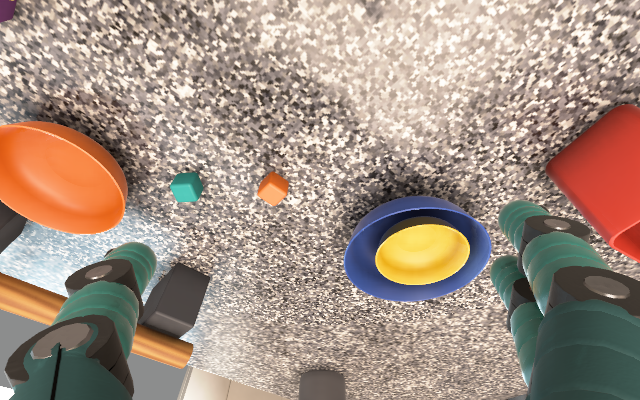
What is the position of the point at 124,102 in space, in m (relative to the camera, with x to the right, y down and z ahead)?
(-0.208, -0.104, 0.344)

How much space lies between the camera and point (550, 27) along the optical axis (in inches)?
11.35

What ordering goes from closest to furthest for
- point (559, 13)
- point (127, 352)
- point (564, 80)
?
1. point (127, 352)
2. point (559, 13)
3. point (564, 80)

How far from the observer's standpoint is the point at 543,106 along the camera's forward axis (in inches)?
13.19

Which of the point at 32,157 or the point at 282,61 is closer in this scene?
the point at 282,61

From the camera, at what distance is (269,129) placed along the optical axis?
0.360 metres

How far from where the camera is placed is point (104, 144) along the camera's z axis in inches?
14.87

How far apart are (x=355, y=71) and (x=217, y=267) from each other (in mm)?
369

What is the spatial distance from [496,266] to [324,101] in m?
0.257

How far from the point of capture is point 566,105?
33.4cm

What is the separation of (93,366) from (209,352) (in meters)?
0.741

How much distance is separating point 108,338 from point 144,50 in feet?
1.041

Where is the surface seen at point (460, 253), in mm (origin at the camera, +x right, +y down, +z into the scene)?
(187, 71, 429)

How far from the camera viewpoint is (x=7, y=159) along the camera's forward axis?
1.201 feet

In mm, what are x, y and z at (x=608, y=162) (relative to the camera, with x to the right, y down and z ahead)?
(280, -36, 314)

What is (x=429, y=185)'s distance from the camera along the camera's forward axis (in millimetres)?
404

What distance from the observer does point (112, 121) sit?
358mm

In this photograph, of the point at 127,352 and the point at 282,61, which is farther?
the point at 282,61

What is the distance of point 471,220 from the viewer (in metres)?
0.387

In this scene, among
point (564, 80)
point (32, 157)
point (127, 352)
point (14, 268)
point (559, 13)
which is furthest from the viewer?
point (14, 268)

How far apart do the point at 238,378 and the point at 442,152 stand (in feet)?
2.430

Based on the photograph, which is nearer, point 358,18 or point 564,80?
point 358,18

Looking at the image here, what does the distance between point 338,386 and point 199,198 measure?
0.560 metres
